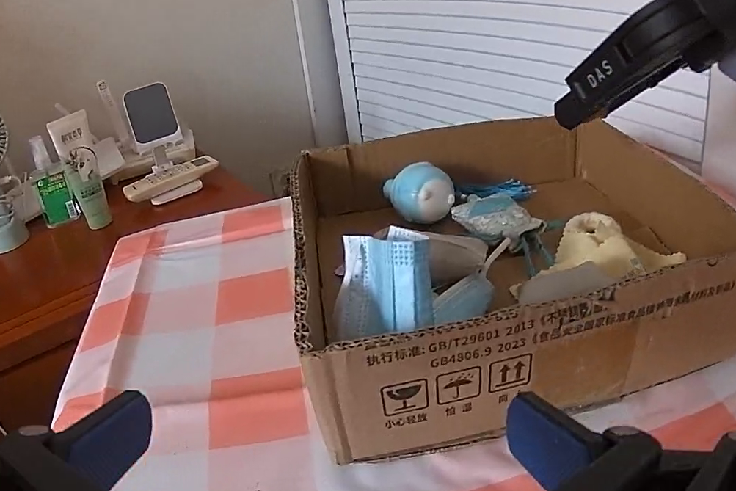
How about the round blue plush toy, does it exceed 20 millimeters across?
Yes.

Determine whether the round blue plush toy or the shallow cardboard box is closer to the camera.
The shallow cardboard box.

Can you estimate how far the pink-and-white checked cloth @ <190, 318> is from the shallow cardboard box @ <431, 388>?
Approximately 210 millimeters.

